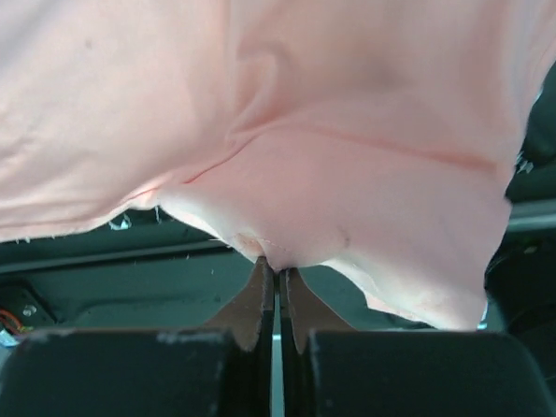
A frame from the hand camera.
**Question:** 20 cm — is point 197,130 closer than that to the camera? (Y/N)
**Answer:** N

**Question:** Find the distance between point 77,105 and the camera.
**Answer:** About 28.2 cm

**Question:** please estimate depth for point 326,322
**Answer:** About 8.2 cm

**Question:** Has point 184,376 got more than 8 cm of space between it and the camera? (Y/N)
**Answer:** N

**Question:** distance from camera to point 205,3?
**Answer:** About 22.9 cm

